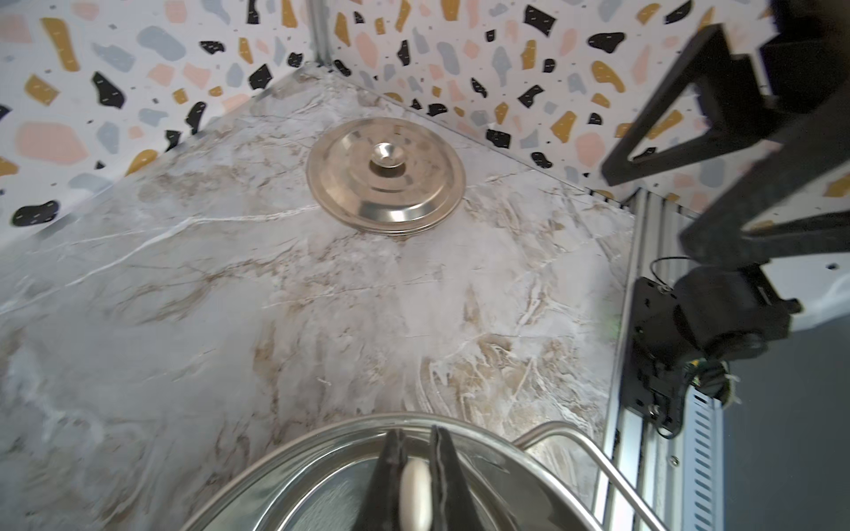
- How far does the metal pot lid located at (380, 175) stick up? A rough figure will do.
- 3 cm
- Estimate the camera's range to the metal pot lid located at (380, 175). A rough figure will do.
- 48 cm
